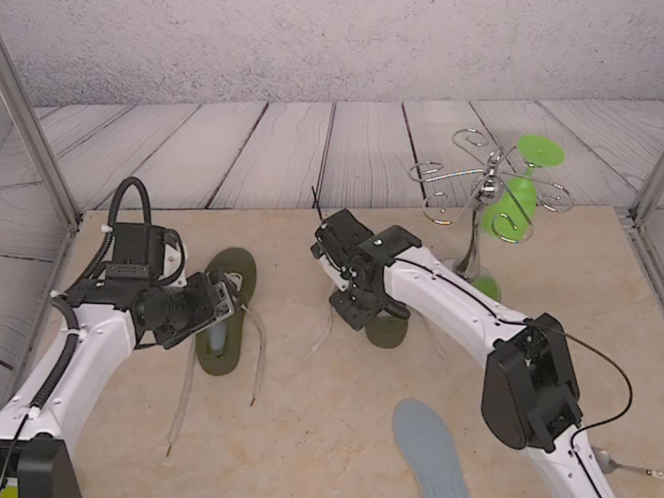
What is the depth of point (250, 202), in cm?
125.6
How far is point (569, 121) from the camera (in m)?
1.114
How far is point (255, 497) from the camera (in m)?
0.875
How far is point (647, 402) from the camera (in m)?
0.966
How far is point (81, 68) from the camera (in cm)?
102.3
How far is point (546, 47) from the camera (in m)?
1.005
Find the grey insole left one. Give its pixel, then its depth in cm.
(429, 448), 92.2 cm
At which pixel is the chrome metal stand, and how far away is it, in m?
(480, 176), 0.883 m
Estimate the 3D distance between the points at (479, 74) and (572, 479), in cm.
68.2
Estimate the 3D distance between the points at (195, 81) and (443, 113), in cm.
44.8
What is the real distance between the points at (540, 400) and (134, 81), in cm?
83.1
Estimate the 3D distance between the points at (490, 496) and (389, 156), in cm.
62.8
